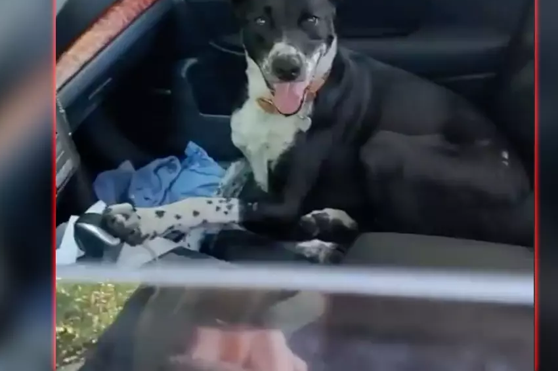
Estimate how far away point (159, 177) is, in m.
1.224
